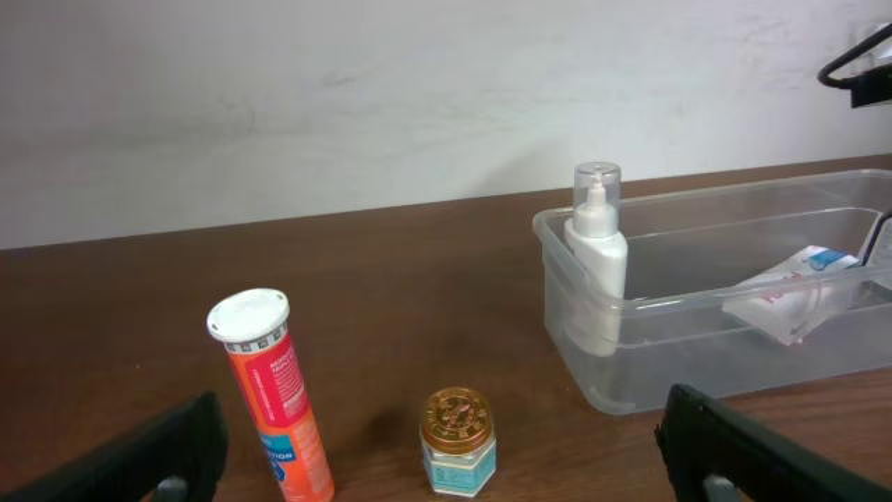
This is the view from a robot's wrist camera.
please estimate depth for the small gold-lidded jar located at (456, 413)
(in m) A rough figure will do.
0.25 m
Looking at the white cap located at (248, 314), how wide is it? (in m) A rough figure will do.
0.03 m
How far is the small gold-lidded jar located at (456, 413) away from the white cap located at (248, 314)? (in m) A rough figure will do.
0.12 m
